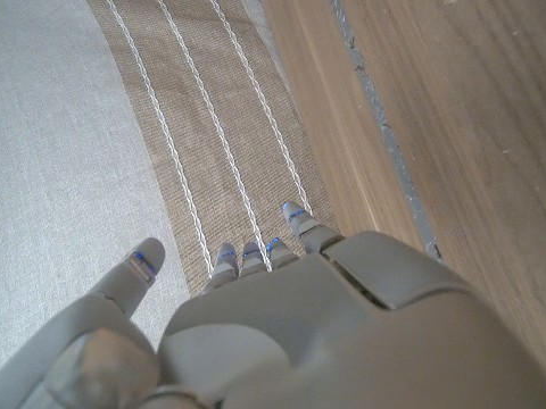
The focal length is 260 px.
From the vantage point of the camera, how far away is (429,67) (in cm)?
16.4

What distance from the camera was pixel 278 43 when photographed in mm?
500

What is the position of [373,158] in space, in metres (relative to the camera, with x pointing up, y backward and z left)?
(0.040, -0.257, -0.093)

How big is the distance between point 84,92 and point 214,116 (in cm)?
30.6

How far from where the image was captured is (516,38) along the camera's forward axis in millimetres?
117

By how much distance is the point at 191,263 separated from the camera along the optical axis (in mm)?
477

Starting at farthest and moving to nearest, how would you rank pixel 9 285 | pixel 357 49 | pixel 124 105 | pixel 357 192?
pixel 124 105
pixel 9 285
pixel 357 192
pixel 357 49

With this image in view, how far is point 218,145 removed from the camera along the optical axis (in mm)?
529

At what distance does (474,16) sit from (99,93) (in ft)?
2.137

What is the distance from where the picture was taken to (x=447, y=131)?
0.164 metres

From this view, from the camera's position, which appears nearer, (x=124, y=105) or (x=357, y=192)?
(x=357, y=192)

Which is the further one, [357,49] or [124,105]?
[124,105]

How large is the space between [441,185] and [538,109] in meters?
0.068

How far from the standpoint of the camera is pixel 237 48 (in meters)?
0.564

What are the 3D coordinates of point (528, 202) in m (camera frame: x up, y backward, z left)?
(0.000, -0.132, -0.115)

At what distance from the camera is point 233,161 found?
524 millimetres

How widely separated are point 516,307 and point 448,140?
3.60 inches

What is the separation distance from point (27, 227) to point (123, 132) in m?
0.258

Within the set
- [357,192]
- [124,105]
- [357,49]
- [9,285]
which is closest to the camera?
[357,49]

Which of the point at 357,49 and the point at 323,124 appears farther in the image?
the point at 323,124

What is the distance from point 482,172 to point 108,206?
0.566 m

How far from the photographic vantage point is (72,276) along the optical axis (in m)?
0.447

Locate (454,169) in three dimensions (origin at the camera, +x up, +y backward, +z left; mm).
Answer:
(19, -168, -107)
